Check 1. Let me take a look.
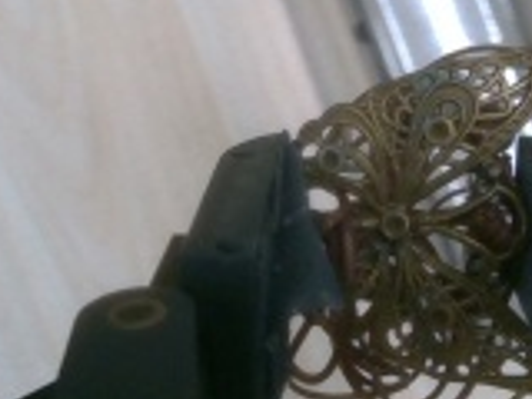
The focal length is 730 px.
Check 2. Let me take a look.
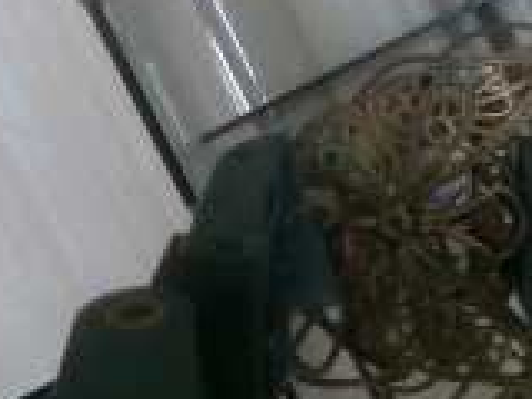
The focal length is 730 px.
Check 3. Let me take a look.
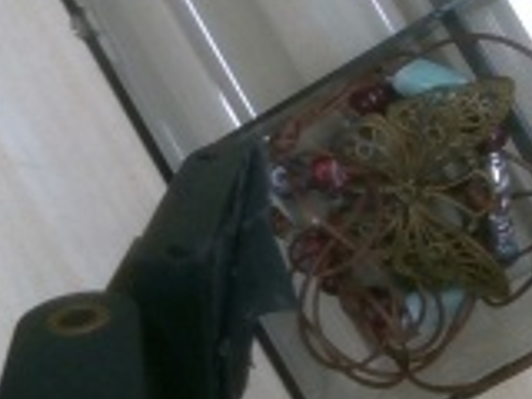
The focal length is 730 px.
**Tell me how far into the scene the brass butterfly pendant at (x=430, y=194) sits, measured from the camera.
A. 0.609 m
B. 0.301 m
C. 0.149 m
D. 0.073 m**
C.

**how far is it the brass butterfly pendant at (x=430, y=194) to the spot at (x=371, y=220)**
0.014 m

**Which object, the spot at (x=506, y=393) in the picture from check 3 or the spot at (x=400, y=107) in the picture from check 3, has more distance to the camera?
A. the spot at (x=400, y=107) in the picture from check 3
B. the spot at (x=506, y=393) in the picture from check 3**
B.

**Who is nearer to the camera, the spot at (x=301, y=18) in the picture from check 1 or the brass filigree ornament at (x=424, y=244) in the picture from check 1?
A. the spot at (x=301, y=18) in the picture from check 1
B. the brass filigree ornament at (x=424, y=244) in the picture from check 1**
B.

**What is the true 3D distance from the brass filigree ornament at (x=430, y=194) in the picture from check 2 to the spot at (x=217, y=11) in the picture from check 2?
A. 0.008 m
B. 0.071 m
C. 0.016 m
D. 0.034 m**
B.

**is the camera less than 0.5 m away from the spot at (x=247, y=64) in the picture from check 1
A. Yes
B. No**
A.

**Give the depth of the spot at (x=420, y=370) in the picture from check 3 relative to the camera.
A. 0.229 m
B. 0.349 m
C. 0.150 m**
C.

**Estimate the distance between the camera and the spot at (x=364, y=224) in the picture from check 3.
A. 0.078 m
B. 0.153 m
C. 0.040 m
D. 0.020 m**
B.

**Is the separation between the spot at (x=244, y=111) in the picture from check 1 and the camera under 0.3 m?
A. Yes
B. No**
A.

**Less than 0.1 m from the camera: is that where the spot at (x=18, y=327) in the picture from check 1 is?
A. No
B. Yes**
A.

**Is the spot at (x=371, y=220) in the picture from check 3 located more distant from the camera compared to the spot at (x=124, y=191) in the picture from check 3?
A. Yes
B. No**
B.

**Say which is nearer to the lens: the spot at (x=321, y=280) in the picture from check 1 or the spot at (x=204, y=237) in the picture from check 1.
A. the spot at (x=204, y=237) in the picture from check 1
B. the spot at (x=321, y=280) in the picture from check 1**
A.

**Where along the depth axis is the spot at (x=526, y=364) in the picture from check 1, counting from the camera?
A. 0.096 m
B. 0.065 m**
A.

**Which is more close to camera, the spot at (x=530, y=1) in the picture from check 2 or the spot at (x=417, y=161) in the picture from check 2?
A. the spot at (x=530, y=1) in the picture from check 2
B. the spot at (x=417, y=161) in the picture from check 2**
B.

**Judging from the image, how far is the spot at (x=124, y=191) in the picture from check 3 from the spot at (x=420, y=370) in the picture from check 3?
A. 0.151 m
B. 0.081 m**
B.

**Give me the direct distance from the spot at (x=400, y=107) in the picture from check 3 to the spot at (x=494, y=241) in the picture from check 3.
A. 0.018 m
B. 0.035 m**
B.

